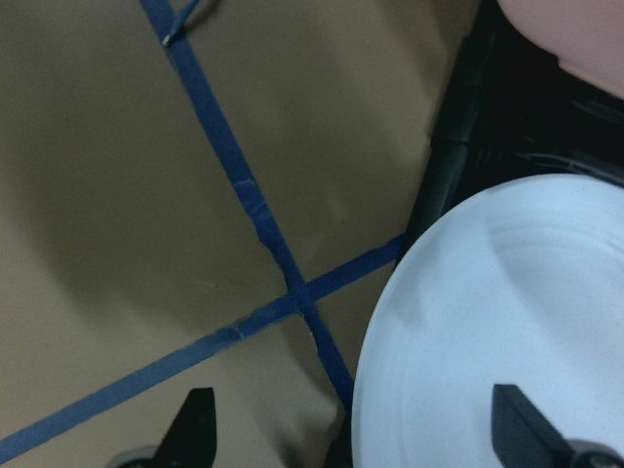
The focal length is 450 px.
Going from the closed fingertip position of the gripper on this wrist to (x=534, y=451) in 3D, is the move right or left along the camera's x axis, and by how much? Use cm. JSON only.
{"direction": "right", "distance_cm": 4.4}

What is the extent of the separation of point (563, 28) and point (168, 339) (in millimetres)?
190

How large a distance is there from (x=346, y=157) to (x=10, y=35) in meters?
0.14

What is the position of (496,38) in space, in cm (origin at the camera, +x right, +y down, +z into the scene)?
(7.4, -8.1, 18.4)

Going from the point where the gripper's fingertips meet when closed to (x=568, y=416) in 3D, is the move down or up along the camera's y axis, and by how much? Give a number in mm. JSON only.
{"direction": "down", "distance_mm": 30}

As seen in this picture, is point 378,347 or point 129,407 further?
point 129,407

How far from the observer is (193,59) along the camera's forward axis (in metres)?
0.18

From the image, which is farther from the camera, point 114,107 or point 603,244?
point 603,244

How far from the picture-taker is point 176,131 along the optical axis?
18.4 centimetres

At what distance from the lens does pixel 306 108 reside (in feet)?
0.63

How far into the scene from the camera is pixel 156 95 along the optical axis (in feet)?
0.59

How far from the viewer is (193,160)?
187 mm

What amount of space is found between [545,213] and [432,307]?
0.07m

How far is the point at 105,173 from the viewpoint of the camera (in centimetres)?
18.1

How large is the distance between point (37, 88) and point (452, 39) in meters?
0.17

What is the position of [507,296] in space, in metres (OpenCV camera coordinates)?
(0.088, 0.028, 0.207)

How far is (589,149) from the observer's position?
19.7 cm

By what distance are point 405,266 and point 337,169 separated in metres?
0.06

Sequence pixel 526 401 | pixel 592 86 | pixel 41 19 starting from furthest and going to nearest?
pixel 592 86 → pixel 41 19 → pixel 526 401

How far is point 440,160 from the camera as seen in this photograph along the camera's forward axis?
196mm

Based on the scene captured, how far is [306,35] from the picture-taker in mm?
188

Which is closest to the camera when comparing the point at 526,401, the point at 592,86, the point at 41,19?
the point at 526,401

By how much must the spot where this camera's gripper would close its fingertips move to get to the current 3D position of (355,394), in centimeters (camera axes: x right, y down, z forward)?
(0.3, 0.4, 1.6)

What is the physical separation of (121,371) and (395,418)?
12.1 centimetres

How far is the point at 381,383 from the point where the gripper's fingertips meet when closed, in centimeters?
3.2

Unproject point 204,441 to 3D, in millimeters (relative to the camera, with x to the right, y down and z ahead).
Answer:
(-32, 60, 132)

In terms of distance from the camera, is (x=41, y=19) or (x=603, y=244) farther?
(x=603, y=244)
